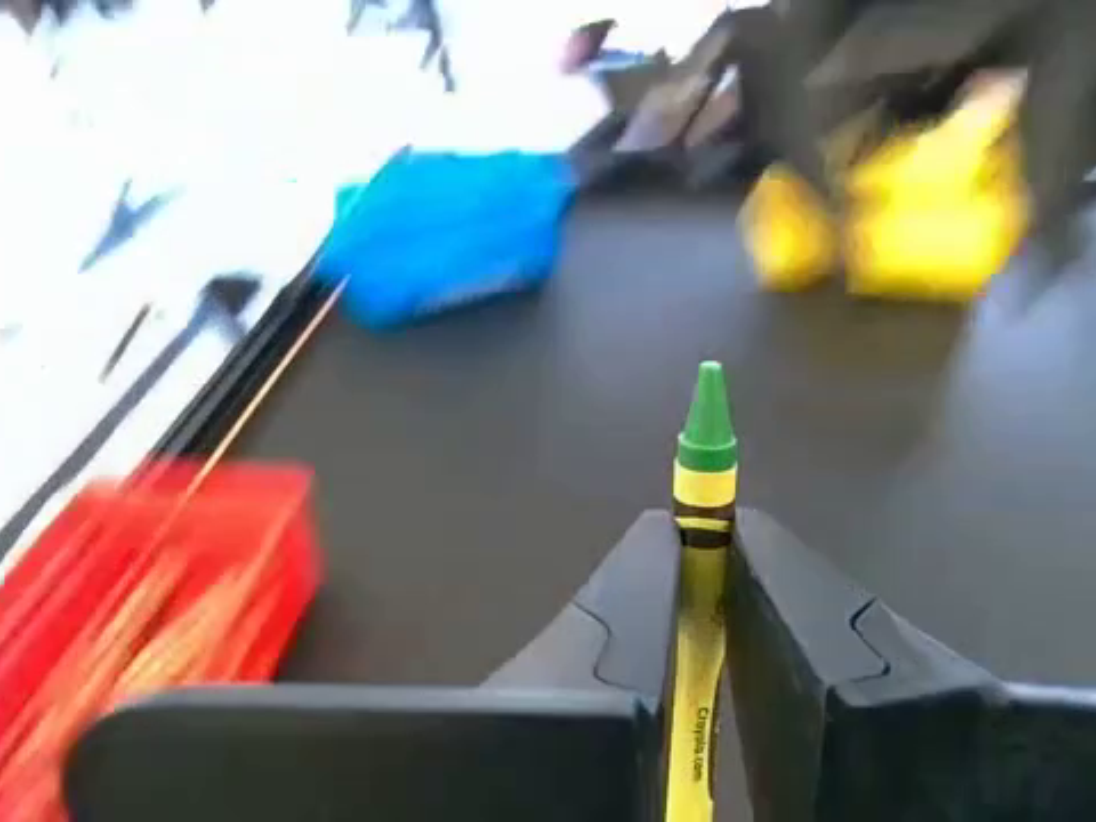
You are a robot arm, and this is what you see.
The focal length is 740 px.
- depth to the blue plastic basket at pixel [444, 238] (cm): 47
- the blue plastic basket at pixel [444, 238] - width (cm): 10
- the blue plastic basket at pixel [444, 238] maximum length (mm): 146
